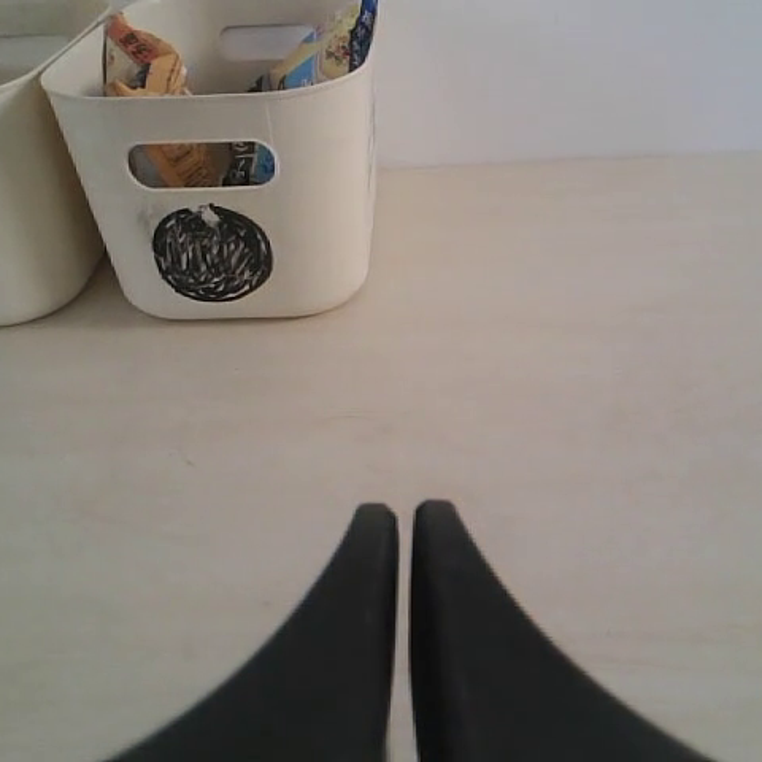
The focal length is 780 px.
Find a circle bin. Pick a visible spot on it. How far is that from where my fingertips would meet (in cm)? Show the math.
Where the fingertips would meet: pixel (406, 555), depth ~ 12.0 cm
Circle bin: pixel (308, 218), depth ~ 43.8 cm
Ahead = object depth - fingertip depth = 43.8 - 12.0 = 31.8 cm
Right of the fingertips ~ -5.6 cm
Down from the fingertips ~ -10.5 cm
Total distance = sqrt(ahead**2 + right**2 + down**2) = sqrt(31.8**2 + (-5.6)**2 + (-10.5)**2) = 34.0 cm
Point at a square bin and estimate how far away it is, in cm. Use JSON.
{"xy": [2, 234], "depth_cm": 45.1}
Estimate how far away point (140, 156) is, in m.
0.417
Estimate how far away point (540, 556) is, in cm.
32.9
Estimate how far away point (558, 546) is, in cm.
33.3
